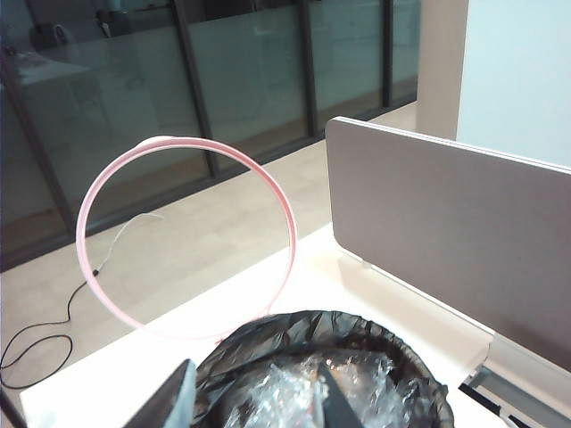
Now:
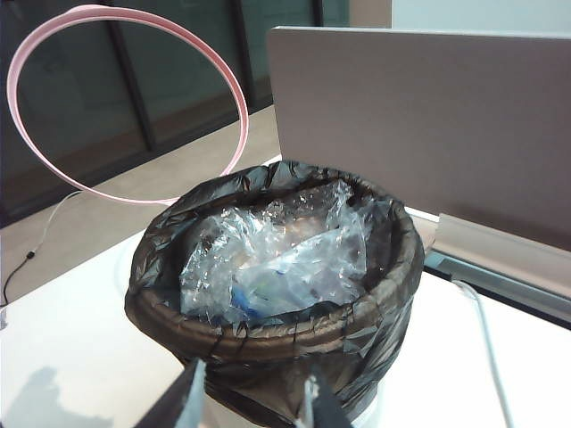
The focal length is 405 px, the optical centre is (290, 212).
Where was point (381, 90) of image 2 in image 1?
[439, 198]
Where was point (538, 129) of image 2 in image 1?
out of view
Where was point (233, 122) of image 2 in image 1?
[295, 150]
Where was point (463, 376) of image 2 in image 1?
out of view
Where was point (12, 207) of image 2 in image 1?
hidden
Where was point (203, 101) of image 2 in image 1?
[267, 130]
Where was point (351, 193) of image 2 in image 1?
[392, 367]
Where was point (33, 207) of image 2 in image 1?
[103, 224]
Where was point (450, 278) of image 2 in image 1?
[498, 411]
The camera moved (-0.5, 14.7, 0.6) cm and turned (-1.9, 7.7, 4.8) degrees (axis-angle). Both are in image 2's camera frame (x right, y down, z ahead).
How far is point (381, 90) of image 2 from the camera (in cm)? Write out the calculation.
In image 1: (439, 198)
Lens distortion: small
Corrected for the turn = (439, 198) rotated by (1.9, -7.7, -4.8) degrees = (378, 176)
Disparity in y = 176 - 90 = 86 px
Pixels from centre = 176 - 212 = -36 px
Depth = (focal length * move down - pixels from centre * move ahead) / disparity = (405 * 14.7 - (-36) * 0.6) / 86 = (5953.5 - (-21.6)) / 86 = 5975.1 / 86 = 69.5 cm
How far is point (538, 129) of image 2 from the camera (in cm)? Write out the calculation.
In image 1: out of view, so can't triangulate
Estimated depth: about 56.7 cm
